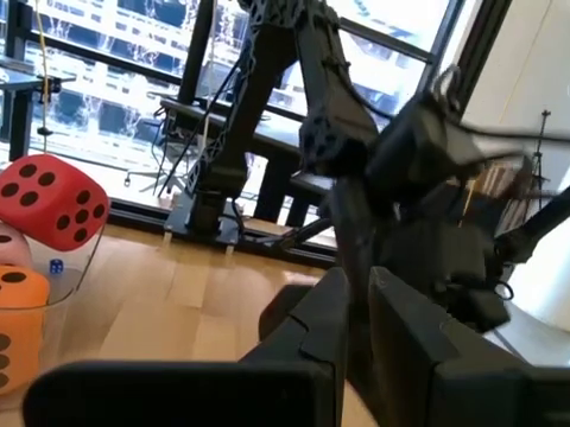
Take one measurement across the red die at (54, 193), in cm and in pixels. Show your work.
Actual size ~ 8.2 cm
Edges: (29, 236), (70, 166)
Apparent size = sqrt((70 - 29)**2 + (236 - 166)**2) = 81 px
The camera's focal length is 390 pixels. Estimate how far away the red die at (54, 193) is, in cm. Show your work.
Distance from the camera = focal length * actual size / apparent size = 390 * 8.2 / 81 = 39.5 cm
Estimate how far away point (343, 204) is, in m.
0.340
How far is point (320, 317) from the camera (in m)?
0.075
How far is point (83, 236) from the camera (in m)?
0.435
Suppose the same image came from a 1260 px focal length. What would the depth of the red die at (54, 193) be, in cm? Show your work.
Distance from the camera = focal length * actual size / apparent size = 1260 * 8.2 / 81 = 127.6 cm
